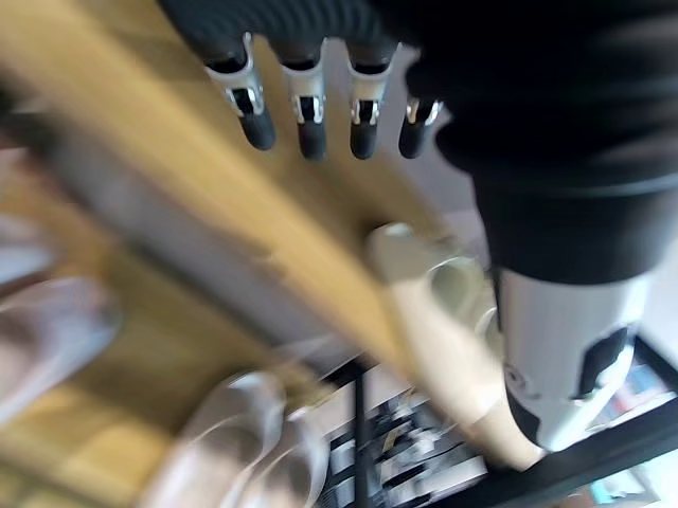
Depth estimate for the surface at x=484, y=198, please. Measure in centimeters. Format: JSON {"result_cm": 7.6}
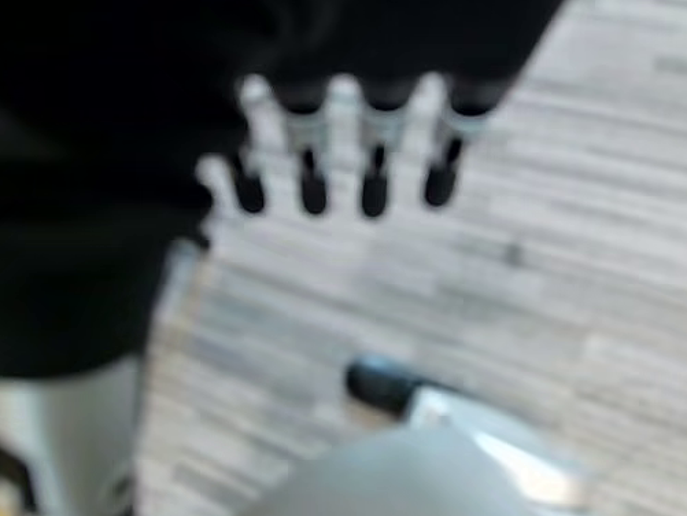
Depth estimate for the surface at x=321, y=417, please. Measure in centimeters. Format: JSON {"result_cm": 61.6}
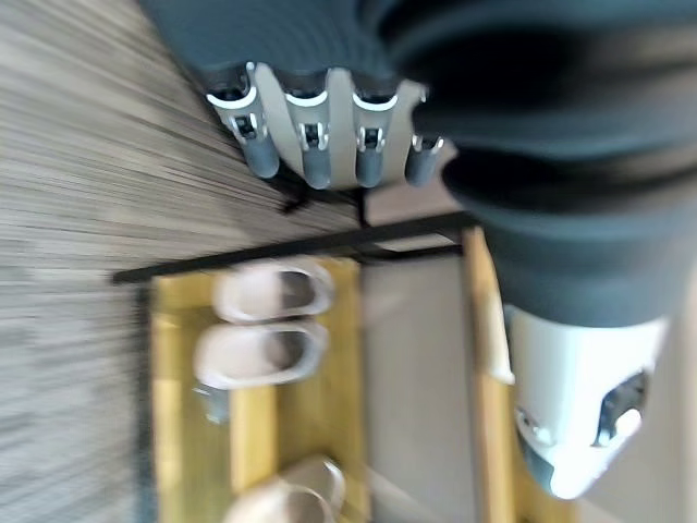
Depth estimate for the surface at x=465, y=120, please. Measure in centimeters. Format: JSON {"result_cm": 6.5}
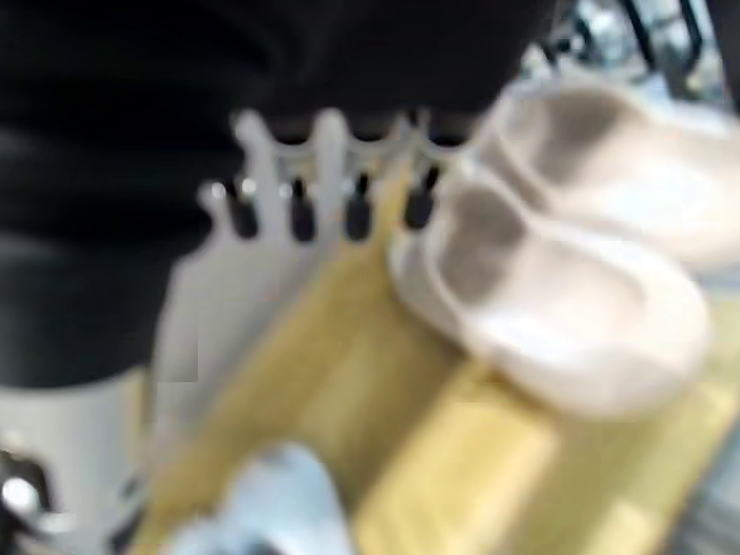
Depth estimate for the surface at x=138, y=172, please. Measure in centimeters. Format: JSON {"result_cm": 5.7}
